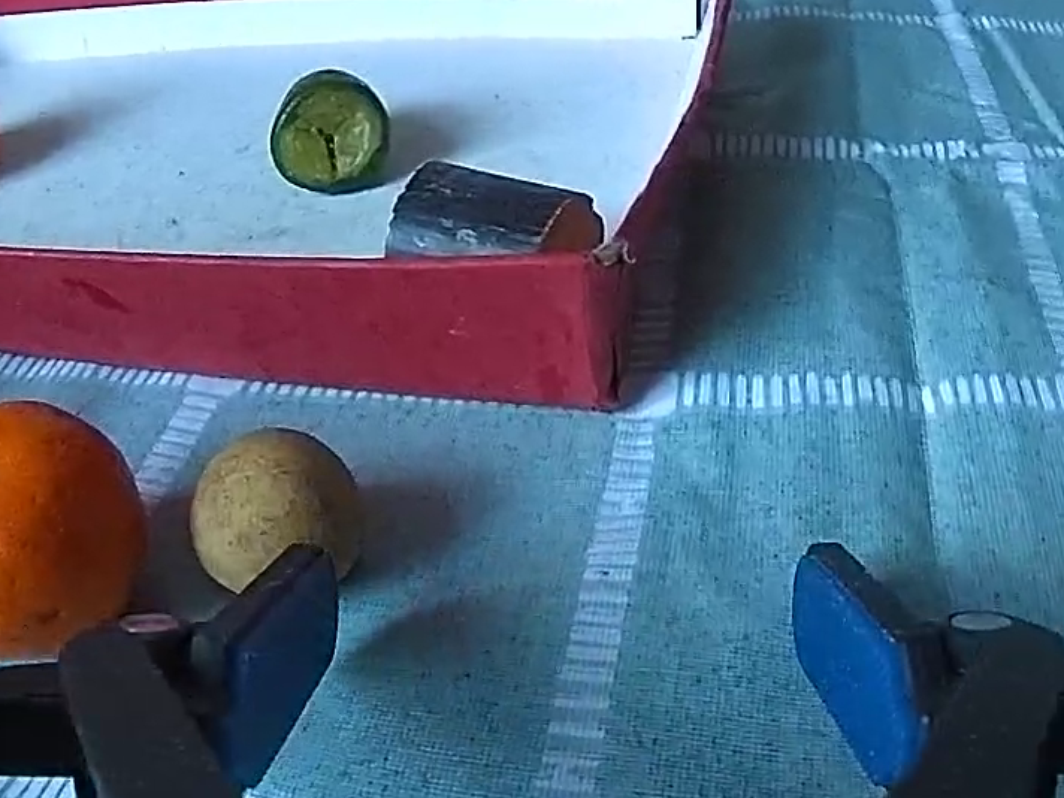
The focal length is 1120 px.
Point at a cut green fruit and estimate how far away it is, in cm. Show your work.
Pixel: (333, 123)
Endpoints: (322, 192), (337, 70)
Apparent size = √((337 - 322)² + (192 - 70)²) = 123 px
Real size ≈ 3.3 cm
Depth = focal length · real size / apparent size = 1120 · 3.3 / 123 = 30.0 cm
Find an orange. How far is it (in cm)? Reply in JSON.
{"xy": [18, 514], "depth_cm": 15.6}
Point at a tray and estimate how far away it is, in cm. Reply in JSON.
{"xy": [192, 56], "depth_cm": 38.4}
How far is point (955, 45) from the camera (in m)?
0.357
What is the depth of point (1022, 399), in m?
0.206
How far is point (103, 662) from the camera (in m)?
0.084
